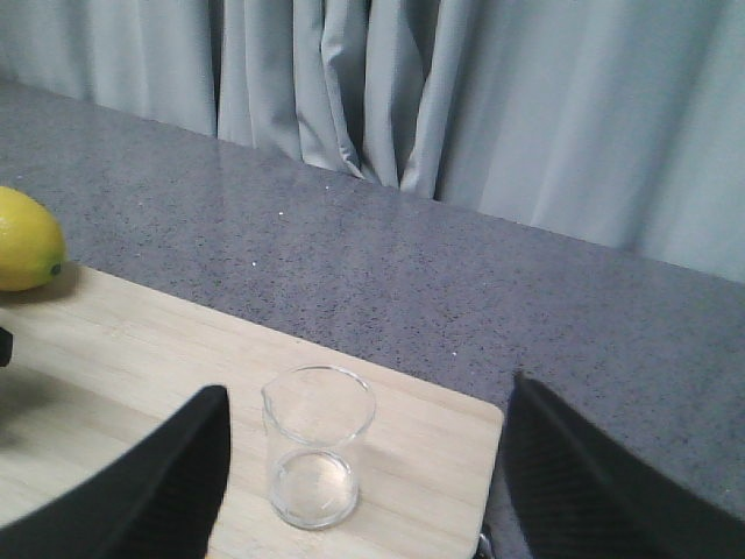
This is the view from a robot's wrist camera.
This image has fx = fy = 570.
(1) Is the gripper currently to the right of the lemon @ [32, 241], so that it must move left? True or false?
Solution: true
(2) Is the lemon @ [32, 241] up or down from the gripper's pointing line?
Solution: down
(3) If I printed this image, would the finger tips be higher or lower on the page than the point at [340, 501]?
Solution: higher
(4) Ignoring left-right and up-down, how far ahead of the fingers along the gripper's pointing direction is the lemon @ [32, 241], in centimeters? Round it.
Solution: 25
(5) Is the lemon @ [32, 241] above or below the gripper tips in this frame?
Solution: above
